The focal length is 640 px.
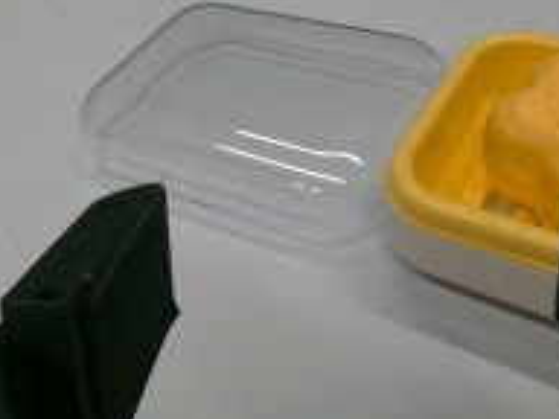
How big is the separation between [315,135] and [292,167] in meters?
0.019

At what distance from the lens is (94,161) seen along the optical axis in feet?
0.857

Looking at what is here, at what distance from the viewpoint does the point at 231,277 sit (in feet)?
0.690

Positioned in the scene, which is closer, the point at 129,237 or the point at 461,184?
the point at 129,237

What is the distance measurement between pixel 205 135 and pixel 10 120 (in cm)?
9.6

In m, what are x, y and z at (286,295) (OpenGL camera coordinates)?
(0.003, -0.027, -0.202)

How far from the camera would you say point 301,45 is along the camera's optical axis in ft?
0.966

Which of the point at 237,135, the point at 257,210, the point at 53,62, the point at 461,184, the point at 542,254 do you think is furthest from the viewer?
the point at 53,62

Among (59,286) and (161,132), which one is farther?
(161,132)

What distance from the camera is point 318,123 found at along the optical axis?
25.5 centimetres

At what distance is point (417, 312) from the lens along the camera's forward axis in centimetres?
19.0

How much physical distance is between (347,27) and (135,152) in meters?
0.116

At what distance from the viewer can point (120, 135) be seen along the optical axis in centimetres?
27.0

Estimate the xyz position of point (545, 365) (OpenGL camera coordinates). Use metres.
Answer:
(0.074, -0.043, -0.172)

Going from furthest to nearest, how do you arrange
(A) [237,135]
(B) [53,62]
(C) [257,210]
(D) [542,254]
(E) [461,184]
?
(B) [53,62] > (A) [237,135] > (C) [257,210] > (E) [461,184] > (D) [542,254]

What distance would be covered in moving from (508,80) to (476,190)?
4.6 cm

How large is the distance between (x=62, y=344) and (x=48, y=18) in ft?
1.060

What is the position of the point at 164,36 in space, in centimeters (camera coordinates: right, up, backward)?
(-5.3, 8.0, -29.3)

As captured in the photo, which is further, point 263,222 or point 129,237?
point 263,222

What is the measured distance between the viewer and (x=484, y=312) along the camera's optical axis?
0.186m

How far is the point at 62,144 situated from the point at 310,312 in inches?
5.53

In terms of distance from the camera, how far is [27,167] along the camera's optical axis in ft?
0.874

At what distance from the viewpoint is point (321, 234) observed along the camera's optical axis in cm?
21.6
